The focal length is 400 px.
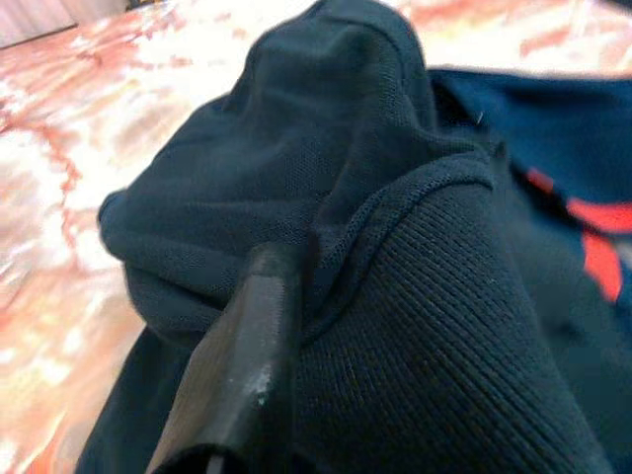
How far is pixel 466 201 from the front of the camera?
0.278ft

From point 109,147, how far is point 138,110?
0.194 ft

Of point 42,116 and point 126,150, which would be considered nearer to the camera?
point 126,150

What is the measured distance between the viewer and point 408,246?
0.08 meters

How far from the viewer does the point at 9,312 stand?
0.24 meters

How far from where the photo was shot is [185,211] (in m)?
0.13

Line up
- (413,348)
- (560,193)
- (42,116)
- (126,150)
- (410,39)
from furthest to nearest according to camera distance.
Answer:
(42,116) → (126,150) → (560,193) → (410,39) → (413,348)

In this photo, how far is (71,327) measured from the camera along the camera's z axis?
224mm

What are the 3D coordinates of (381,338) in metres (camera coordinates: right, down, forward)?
(0.012, 0.020, 0.079)

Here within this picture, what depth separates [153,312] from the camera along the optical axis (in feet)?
0.39

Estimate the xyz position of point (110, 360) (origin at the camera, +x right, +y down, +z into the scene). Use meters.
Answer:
(-0.107, 0.064, 0.204)

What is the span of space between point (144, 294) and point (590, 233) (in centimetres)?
16.6

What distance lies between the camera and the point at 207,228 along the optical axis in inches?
4.94

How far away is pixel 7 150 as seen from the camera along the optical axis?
0.39 meters

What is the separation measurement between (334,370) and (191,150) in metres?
0.12

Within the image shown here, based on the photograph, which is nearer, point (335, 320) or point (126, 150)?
point (335, 320)

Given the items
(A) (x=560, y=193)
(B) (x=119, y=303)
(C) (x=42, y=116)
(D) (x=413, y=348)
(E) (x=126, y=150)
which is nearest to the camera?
(D) (x=413, y=348)

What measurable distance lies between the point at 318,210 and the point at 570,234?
0.353ft

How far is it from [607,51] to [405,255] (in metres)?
0.32

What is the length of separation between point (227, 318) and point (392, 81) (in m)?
0.08

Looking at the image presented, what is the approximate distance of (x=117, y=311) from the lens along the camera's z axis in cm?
22.5

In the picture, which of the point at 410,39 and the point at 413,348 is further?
the point at 410,39

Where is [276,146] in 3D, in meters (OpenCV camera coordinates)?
(-0.015, -0.031, 0.140)
